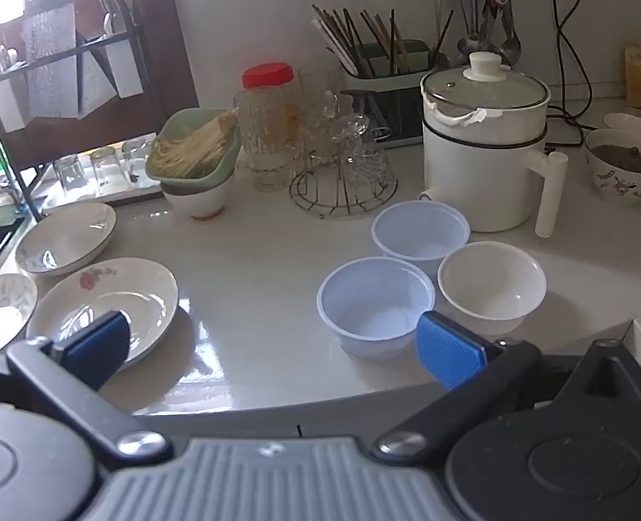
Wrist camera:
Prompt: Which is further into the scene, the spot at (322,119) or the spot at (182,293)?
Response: The spot at (322,119).

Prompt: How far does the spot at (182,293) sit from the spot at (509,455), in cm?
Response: Around 53.3 centimeters.

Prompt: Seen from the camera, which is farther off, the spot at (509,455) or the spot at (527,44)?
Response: The spot at (527,44).

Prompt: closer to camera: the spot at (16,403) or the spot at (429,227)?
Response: The spot at (16,403).

